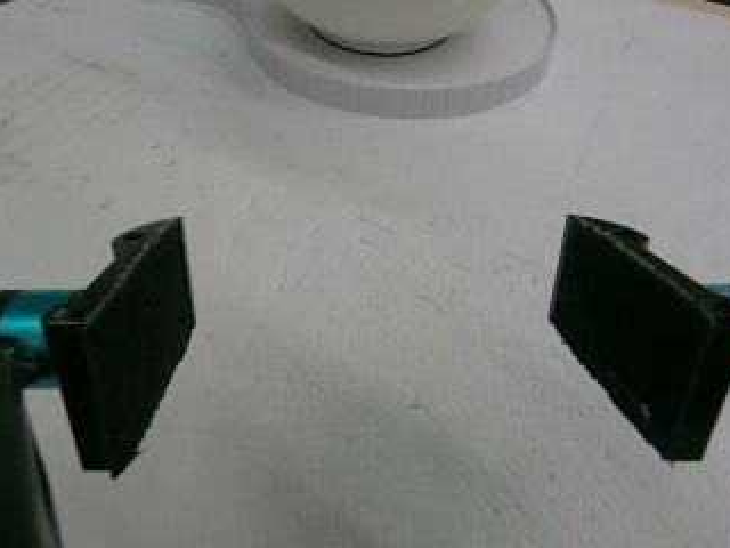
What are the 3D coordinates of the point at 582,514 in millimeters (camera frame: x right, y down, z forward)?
(55, 61, 128)

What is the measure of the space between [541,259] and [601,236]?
8.5 centimetres

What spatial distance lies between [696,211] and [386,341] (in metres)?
0.140

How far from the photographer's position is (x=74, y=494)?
0.121 meters

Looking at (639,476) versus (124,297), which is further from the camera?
(639,476)

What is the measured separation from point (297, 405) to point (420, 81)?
15.8cm

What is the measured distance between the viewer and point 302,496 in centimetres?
12.6

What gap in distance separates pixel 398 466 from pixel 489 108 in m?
0.174

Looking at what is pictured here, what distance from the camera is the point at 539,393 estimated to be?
148 millimetres

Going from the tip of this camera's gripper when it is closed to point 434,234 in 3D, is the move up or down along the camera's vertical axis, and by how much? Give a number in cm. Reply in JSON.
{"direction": "up", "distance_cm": 2.1}

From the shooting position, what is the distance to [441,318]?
0.162 m

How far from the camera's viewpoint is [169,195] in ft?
0.619

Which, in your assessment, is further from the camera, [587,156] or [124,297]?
[587,156]

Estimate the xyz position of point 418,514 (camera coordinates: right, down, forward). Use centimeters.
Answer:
(1.3, 6.0, 12.5)

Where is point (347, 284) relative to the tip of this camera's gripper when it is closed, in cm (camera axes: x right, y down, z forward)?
(-0.7, -0.3, 5.5)

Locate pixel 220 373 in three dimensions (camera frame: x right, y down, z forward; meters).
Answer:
(-0.043, 0.029, 0.144)

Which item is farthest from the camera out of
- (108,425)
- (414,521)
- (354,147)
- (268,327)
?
(354,147)

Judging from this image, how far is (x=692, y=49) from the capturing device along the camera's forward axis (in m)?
0.287

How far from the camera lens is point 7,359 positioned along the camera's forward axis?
6.3 centimetres

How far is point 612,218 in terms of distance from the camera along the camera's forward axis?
19.7 cm

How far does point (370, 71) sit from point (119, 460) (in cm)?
20.0

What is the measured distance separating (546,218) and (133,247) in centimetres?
15.4

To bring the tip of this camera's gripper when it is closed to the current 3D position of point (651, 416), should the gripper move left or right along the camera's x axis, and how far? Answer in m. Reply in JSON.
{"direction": "right", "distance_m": 0.047}

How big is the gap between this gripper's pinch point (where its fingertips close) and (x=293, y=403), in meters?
0.047

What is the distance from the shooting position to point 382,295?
166 mm

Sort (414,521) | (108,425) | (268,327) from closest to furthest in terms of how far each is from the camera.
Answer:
(108,425) < (414,521) < (268,327)

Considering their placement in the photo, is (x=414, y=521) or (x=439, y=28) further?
(x=439, y=28)
